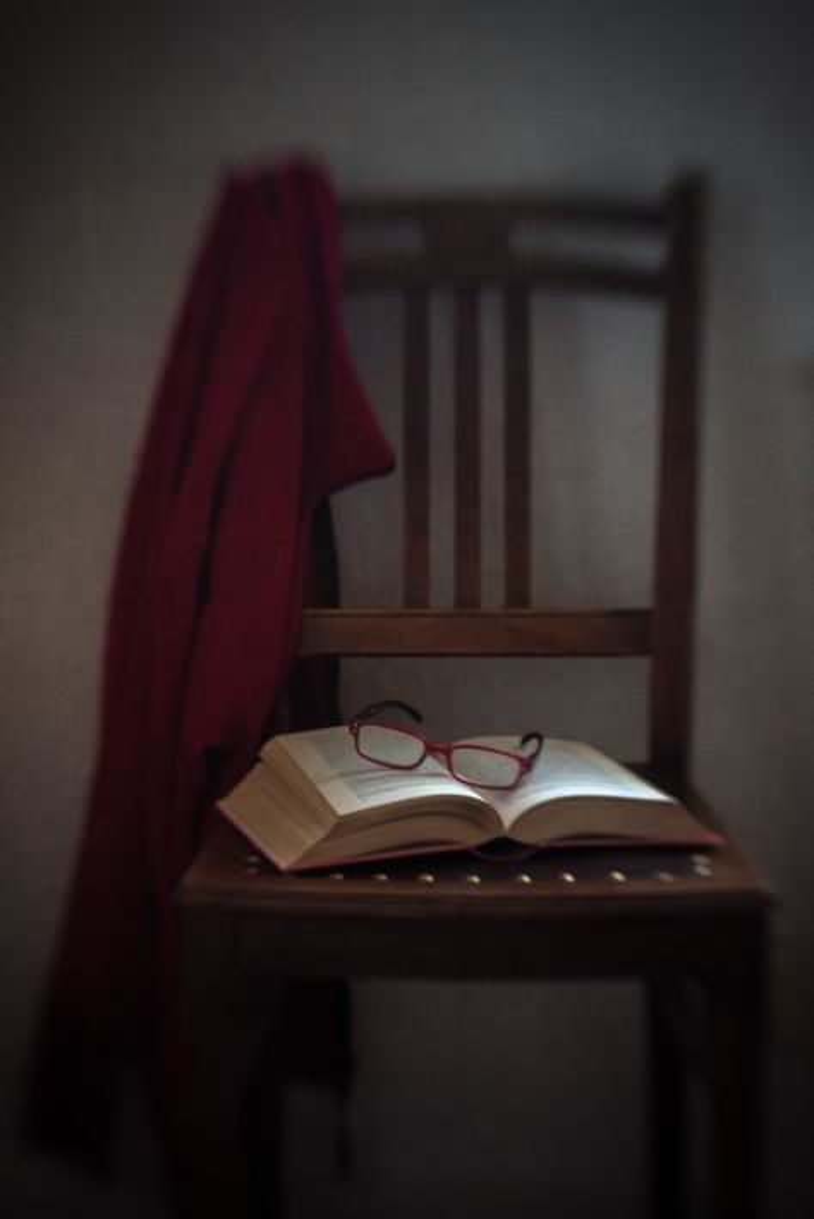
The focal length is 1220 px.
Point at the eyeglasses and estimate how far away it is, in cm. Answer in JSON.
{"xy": [454, 756], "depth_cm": 88.3}
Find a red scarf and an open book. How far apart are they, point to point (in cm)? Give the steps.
Red scarf: pixel (203, 610), depth ≈ 95.6 cm
Open book: pixel (437, 806), depth ≈ 77.4 cm
Difference in the image plane ≈ 21.7 cm
Depth difference = 95.6 - 77.4 = 18.2 cm
Total distance = √(difference in the image plane² + depth difference²) = √(21.7² + 18.2²) = 28.3 cm
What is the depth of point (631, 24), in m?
1.01
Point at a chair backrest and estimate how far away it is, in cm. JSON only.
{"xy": [522, 273], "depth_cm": 99.1}
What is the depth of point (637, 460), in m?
1.07
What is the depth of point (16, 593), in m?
1.07
